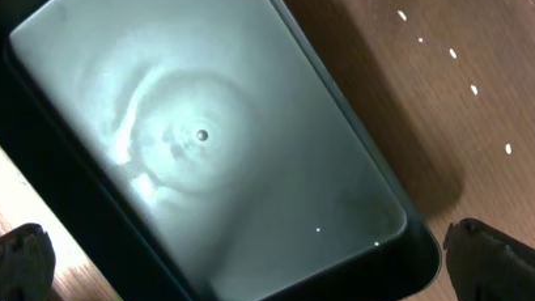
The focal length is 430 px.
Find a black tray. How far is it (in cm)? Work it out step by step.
Location: (139, 75)
Endpoints: (60, 218), (315, 55)
Size in the image = √((315 - 60)² + (218 - 55)²) = 303 px
True size ≈ 18.6 cm
Distance from the camera = focal length · true size / size in the image = 430 · 18.6 / 303 = 26.4 cm
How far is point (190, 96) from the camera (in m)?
0.269
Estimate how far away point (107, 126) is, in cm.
28.3
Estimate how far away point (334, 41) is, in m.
0.251
